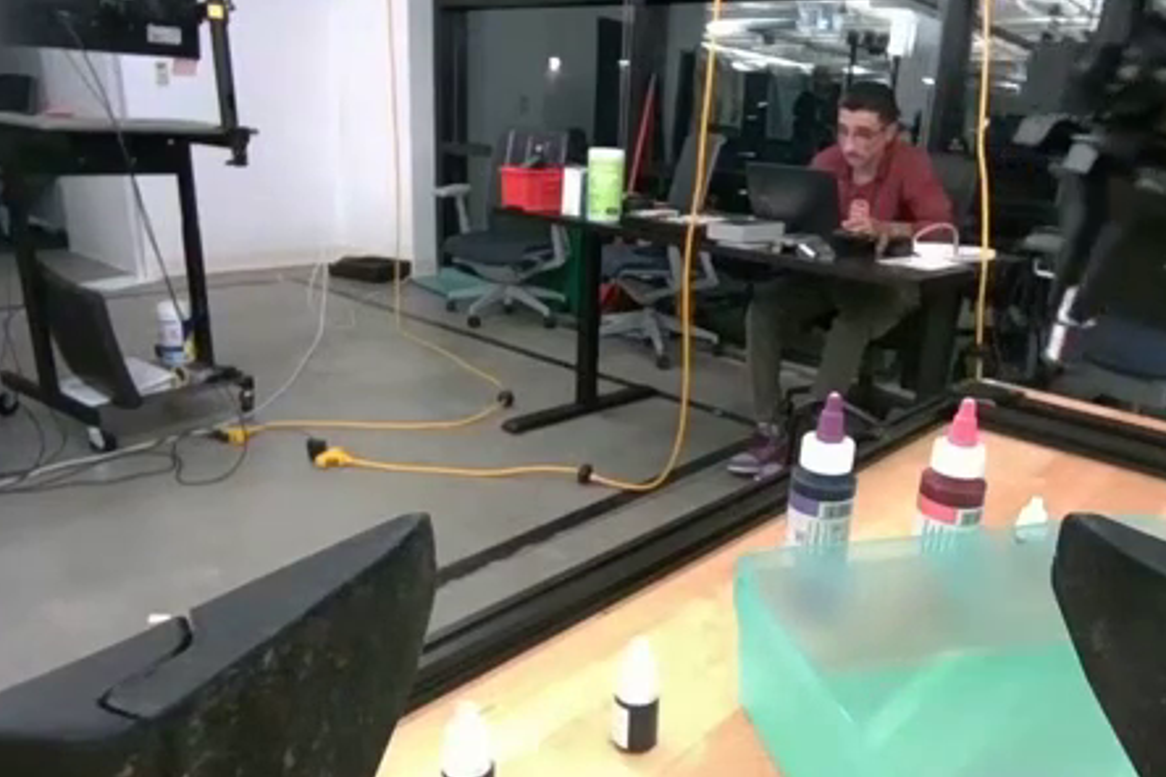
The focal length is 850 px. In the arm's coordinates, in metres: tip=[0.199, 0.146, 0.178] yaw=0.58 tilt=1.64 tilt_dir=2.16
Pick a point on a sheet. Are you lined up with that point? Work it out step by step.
Sheet: at (946, 689)
Where the gripper would land, going straight down: below the picture
Offset right in the picture ≈ 0.131 m
Offset up in the picture ≈ 0.243 m
Picture right, in the arm's axes = (cos(yaw), sin(yaw)) = (cos(0.58), sin(0.58)) = (0.836, 0.548)
Picture up, in the arm's axes = (-sin(yaw), cos(yaw)) = (-0.548, 0.836)
Move = offset right · picture right + offset up · picture up = 0.131 · (0.836, 0.548) + 0.243 · (-0.548, 0.836) = (-0.024, 0.275) m
Target = tip + move = (0.199, 0.146) + (-0.024, 0.275) = (0.175, 0.421) m
Length of the move = √((-0.024)² + 0.275²) = 0.276 m
Lined up (within 0.02 m)? 0.276 ≥ 0.02, so no
